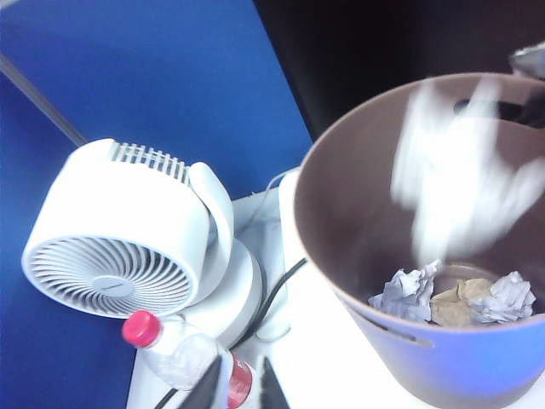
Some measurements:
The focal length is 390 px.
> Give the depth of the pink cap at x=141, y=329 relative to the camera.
369 mm or so.
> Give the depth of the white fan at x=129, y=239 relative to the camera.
405 mm or so.
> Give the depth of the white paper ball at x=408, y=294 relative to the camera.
401 mm or so.
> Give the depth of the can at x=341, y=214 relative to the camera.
353 mm or so.
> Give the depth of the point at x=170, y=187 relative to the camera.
461 mm or so.
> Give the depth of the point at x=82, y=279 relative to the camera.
446 mm or so.
